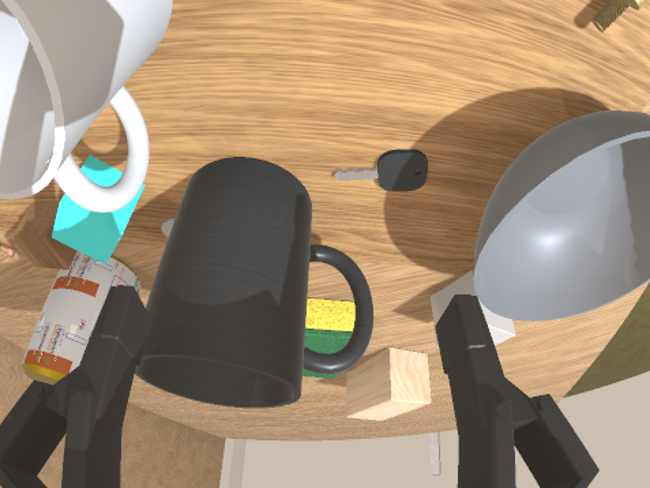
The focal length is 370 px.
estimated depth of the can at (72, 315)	21.6 centimeters.
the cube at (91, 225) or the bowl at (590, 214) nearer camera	The cube.
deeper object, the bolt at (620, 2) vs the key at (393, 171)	The key.
